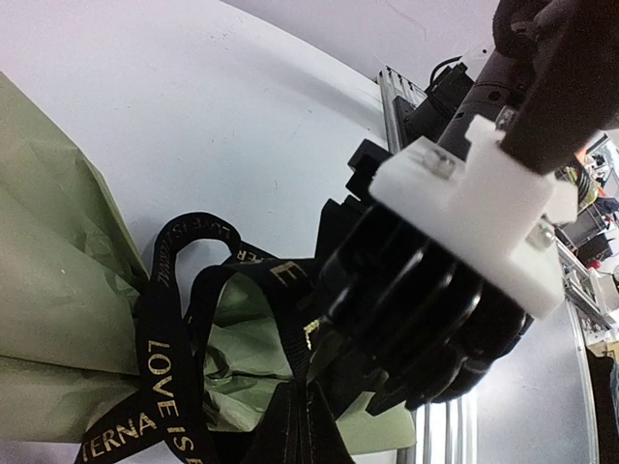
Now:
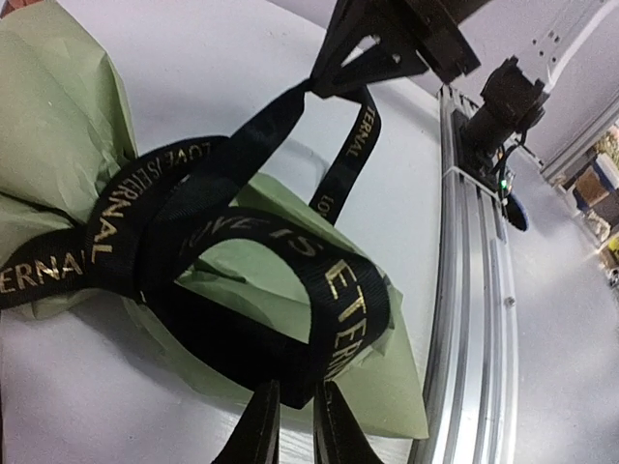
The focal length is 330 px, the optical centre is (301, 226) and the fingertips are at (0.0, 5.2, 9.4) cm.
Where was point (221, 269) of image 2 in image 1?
[255, 372]
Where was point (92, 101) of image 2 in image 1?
[81, 213]
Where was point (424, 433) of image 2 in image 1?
[412, 441]
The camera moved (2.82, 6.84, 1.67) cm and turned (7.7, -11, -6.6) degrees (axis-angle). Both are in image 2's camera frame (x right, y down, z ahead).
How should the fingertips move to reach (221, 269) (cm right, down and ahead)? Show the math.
Match in image 1: (255, 372)
Lens distortion: small
Without the rotation = (255, 372) rotated by (-7.7, 11, 6.6) degrees = (298, 423)
Disparity in y = 423 - 269 = 154 px
Pixels from centre = 423 - 226 = 197 px
Depth = (focal length * move down - pixels from centre * move ahead) / disparity = (330 * 6.84 - 197 * 1.67) / 154 = (2257.2 - 328.99) / 154 = 1928.21 / 154 = 12.5 cm
Right of the camera = (x - centre x) * depth / focal length = (221 - 301) * 12.5 / 330 = -3.0 cm
Down from the camera = (y - centre y) * depth / focal length = (269 - 226) * 12.5 / 330 = 1.6 cm
From the fingertips = (right, down, depth) - fingertips = (-3.0, 1.6, 12.5) - (0.0, 5.2, 9.4) = (-3.0, -3.6, 3.1) cm
If I closed now, would that point be between the fingertips? no
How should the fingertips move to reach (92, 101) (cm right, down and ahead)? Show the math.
Match in image 1: (81, 213)
Lens distortion: too large to triangulate
Estimated depth ~ 14.7 cm
Right of the camera ~ -11.5 cm
Down from the camera ~ -6.9 cm
From the fingertips = (right, down, depth) - fingertips = (-11.5, -6.9, 14.7) - (0.0, 5.2, 9.4) = (-11.5, -12.1, 5.3) cm
If I closed now, would that point be between the fingertips? no
